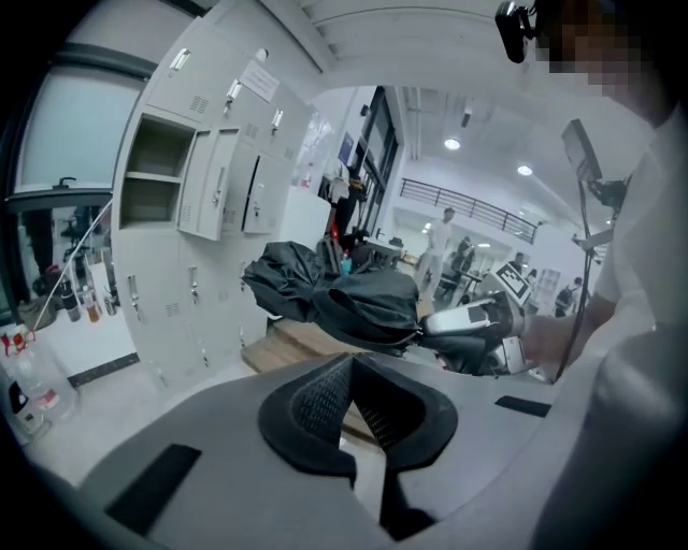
depth of the spot at x=359, y=184 About 191 cm.
depth of the spot at x=406, y=146 About 494 cm.
depth of the spot at x=226, y=249 About 75 cm.
depth of the spot at x=342, y=190 About 181 cm.
depth of the spot at x=413, y=153 About 529 cm.
